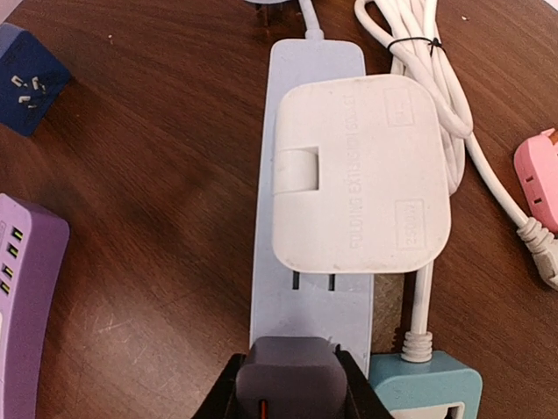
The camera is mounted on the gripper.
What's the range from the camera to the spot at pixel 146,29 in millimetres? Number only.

175

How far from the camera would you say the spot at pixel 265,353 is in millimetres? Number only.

77

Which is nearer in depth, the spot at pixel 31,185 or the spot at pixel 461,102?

spot at pixel 461,102

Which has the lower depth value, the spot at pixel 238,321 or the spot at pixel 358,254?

spot at pixel 358,254

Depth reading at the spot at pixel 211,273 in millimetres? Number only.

134

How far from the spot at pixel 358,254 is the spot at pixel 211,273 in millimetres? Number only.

77

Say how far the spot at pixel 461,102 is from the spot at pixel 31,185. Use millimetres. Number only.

263

